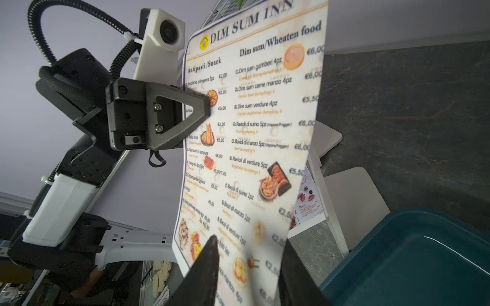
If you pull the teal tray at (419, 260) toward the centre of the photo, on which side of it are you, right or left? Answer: left
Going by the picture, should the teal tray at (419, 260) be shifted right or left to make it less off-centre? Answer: left
